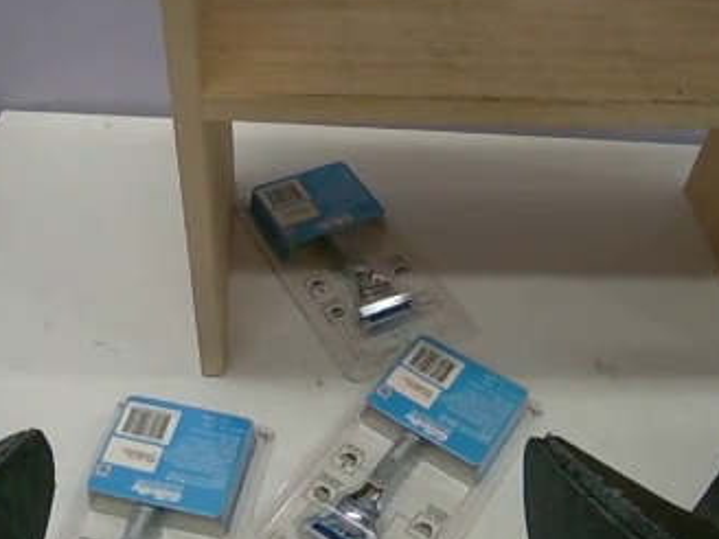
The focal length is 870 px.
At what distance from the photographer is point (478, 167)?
2.412 feet

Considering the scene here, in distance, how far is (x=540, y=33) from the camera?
0.470 meters

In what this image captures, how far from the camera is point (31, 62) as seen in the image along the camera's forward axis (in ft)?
2.371

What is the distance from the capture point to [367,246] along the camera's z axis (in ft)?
2.141

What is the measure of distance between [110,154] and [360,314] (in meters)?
0.270

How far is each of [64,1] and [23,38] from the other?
2.08 inches

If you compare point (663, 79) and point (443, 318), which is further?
point (443, 318)

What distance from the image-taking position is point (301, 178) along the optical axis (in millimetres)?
680

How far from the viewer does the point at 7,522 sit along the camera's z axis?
0.122 metres

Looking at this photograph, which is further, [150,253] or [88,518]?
[150,253]

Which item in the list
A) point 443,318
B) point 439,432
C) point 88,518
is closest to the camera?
point 88,518

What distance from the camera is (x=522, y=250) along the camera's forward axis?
0.666 m

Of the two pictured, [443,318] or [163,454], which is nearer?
[163,454]

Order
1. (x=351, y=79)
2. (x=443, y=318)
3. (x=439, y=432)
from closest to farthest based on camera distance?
(x=351, y=79), (x=439, y=432), (x=443, y=318)

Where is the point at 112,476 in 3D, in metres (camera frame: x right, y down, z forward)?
(-0.141, 0.118, 0.477)

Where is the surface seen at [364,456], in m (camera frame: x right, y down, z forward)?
(0.003, 0.115, 0.520)

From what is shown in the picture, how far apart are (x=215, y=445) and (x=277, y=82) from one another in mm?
212

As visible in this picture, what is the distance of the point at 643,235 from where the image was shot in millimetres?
687

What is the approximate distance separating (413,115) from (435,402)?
188mm

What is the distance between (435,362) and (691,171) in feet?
1.021

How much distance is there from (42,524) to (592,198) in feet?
2.074

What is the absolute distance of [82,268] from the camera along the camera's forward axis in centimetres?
62.3

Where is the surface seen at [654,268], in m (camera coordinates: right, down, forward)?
(0.222, 0.000, 0.663)
